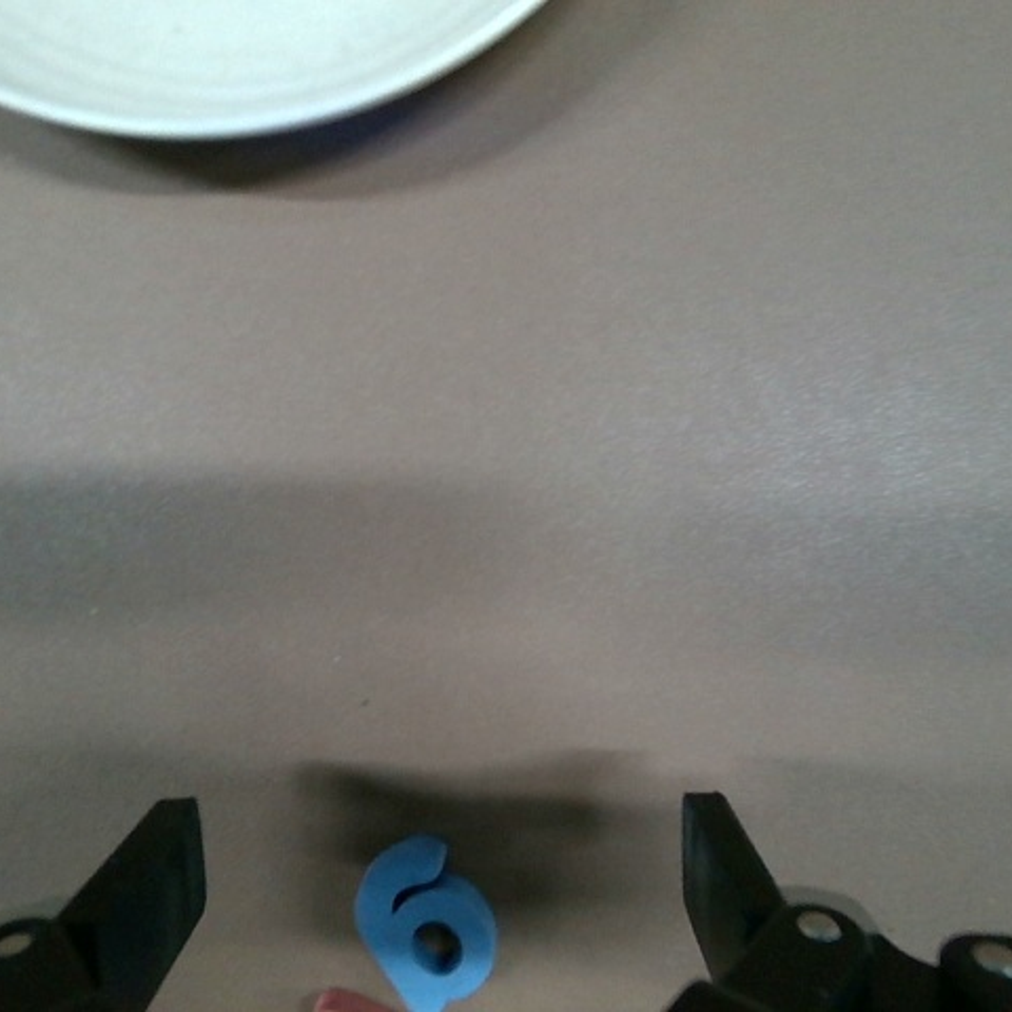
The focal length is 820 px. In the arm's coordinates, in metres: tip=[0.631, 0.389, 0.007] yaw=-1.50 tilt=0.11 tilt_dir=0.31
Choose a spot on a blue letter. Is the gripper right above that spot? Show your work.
Blue letter: pixel (424, 922)
Spot straight below the gripper: (448, 789)
Error right in the picture ~ -0.005 m
Error up in the picture ~ -0.026 m
Picture right, in the arm's axes = (cos(yaw), sin(yaw)) = (cos(-1.50), sin(-1.50)) = (0.071, -0.997)
Picture up, in the arm's axes = (-sin(yaw), cos(yaw)) = (0.997, 0.071)
Move = error right * picture right + error up * picture up = -0.005 * (0.071, -0.997) + (-0.026) * (0.997, 0.071) = (-0.026, 0.003) m
Goal = tip + move = (0.631, 0.389) + (-0.026, 0.003) = (0.605, 0.392) m
Distance to move = sqrt((-0.026)**2 + 0.003**2) = 0.026 m
Lined up (within 0.02 m)? 0.026 >= 0.02, so no
